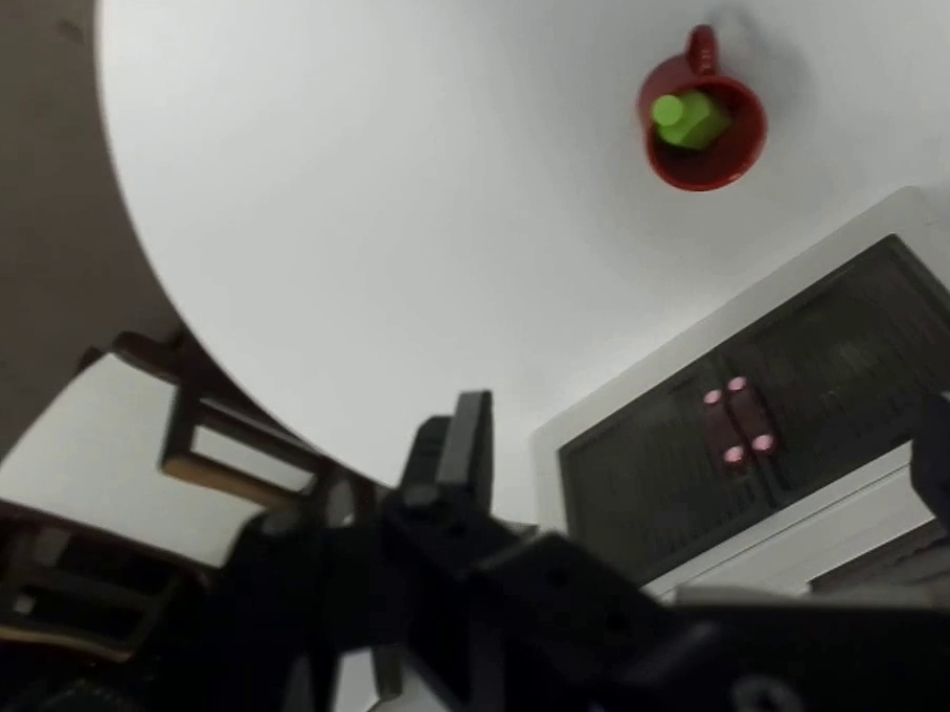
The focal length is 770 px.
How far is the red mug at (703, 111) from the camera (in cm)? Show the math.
Real size ≈ 8.6 cm
Endpoints: (645, 150), (744, 84)
Apparent size = sqrt((744 - 645)^2 + (150 - 84)^2) = 119 px
Depth = focal length * real size / apparent size = 770 * 8.6 / 119 = 55.6 cm
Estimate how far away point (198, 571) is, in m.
1.690
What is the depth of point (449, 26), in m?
0.609
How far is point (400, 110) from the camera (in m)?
0.647
